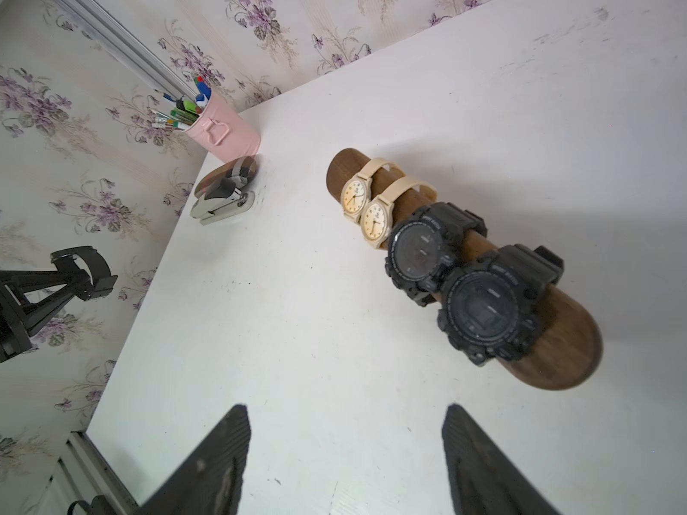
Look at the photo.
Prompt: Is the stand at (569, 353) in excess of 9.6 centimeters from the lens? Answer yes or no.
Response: yes

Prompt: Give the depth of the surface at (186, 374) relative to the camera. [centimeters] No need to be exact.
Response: approx. 44 centimeters

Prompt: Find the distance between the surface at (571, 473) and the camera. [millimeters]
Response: approx. 188 millimeters

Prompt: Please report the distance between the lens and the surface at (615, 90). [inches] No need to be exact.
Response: approx. 10 inches

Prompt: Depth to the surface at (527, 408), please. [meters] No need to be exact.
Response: approx. 0.21 meters

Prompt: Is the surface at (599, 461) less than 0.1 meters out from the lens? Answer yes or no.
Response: no

